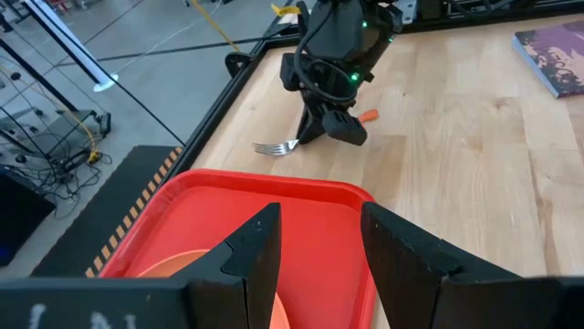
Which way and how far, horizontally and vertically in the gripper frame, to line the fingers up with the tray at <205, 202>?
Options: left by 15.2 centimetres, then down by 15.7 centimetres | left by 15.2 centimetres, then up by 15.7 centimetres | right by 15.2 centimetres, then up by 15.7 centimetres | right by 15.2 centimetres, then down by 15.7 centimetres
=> left by 15.2 centimetres, then down by 15.7 centimetres
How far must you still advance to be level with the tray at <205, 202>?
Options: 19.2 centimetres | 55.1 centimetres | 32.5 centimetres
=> 32.5 centimetres
